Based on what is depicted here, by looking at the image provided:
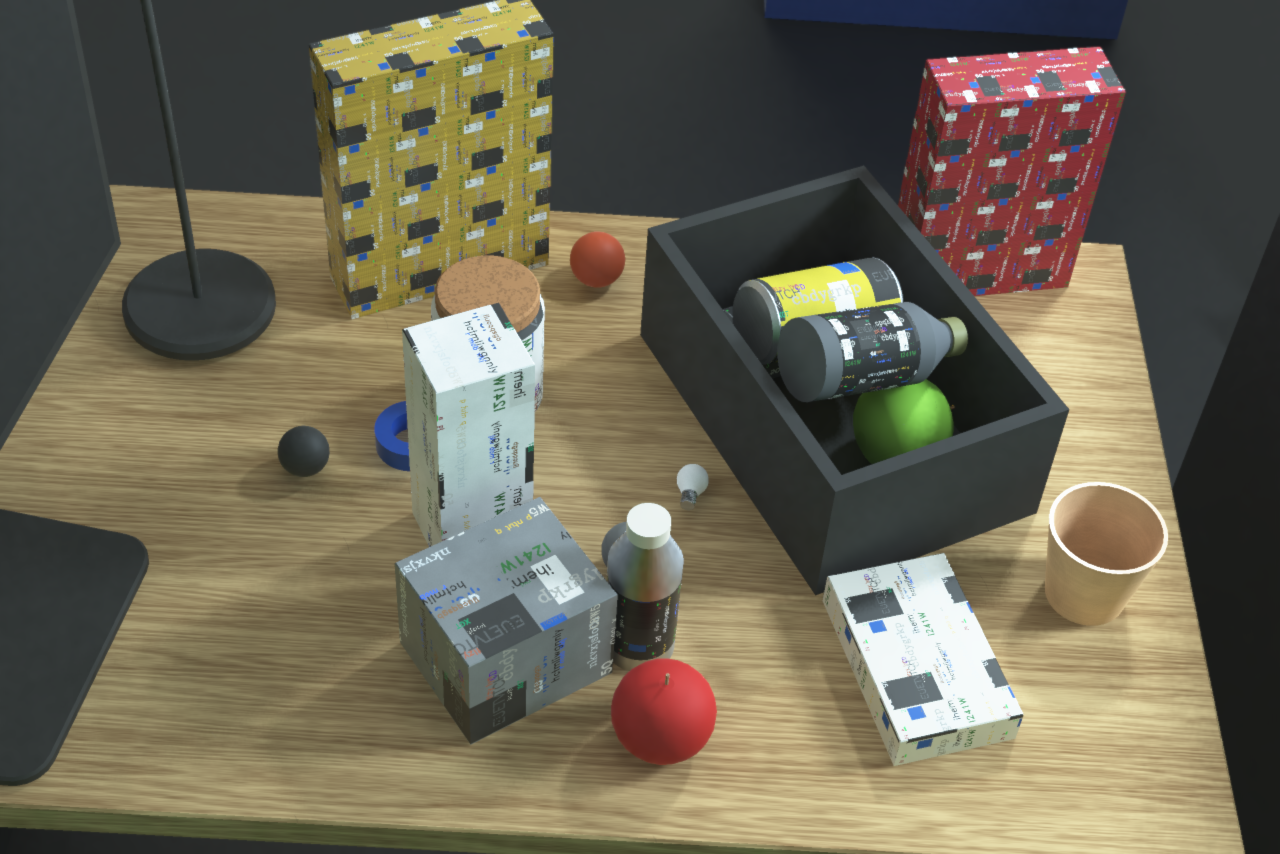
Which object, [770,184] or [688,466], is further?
[770,184]

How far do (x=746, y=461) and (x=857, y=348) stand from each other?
0.454 ft

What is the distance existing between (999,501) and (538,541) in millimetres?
368

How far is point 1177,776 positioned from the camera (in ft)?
4.46

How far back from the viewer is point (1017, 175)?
1582mm

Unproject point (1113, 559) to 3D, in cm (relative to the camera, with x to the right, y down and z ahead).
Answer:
(35.9, 10.0, 146.7)

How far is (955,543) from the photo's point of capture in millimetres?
1492

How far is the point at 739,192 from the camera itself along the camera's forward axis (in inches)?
115.83

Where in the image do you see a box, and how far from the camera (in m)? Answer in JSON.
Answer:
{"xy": [1010, 163], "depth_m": 1.570}

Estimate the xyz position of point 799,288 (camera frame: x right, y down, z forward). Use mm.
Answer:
(122, -106, 1480)

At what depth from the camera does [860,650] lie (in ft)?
4.53

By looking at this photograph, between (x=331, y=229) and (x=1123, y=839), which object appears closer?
(x=1123, y=839)

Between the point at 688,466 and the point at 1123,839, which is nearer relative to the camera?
the point at 1123,839

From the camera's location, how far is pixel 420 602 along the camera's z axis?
131.7cm

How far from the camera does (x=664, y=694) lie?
51.36 inches

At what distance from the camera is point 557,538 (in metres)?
1.35

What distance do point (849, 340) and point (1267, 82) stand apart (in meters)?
2.05

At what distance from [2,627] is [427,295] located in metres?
0.46
